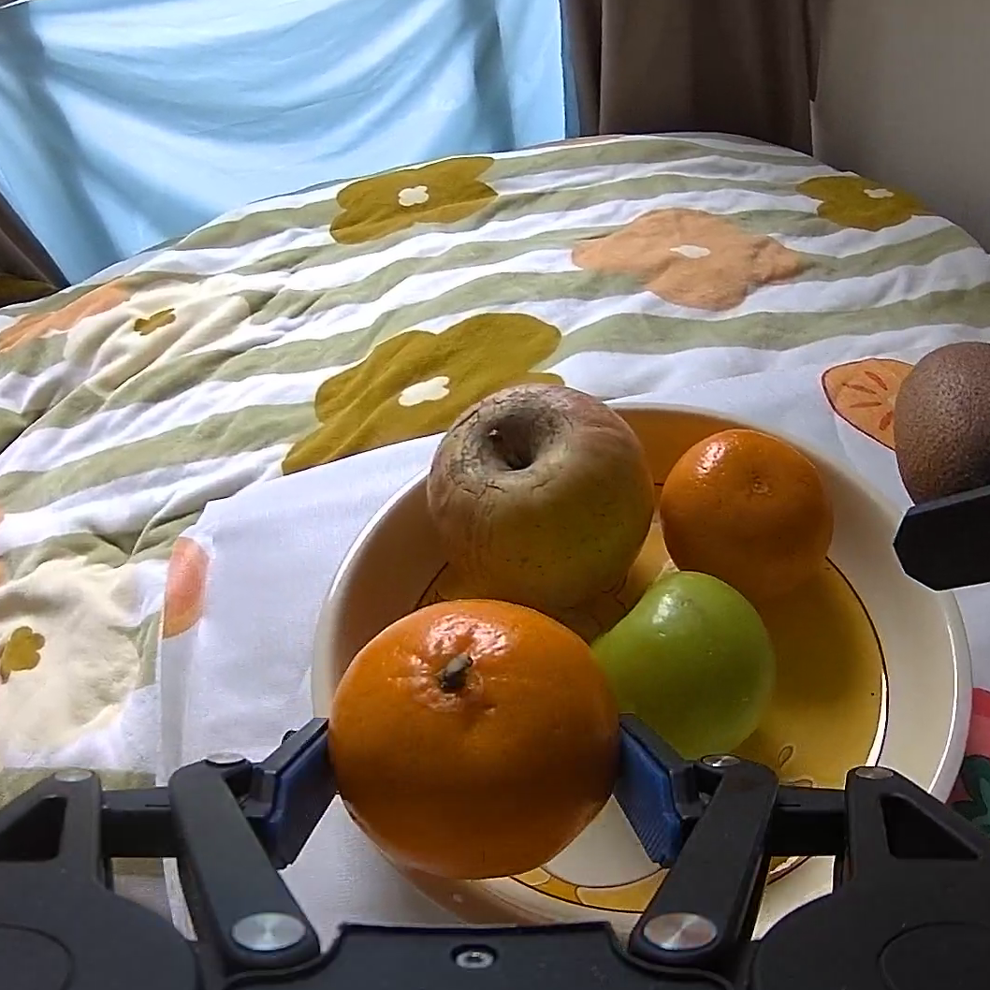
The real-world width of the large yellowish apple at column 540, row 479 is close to 2.6 inches.
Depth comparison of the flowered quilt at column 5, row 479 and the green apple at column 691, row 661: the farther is the flowered quilt.
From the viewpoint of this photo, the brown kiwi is 4.4 inches away.
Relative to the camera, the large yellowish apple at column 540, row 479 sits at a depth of 7.7 inches.
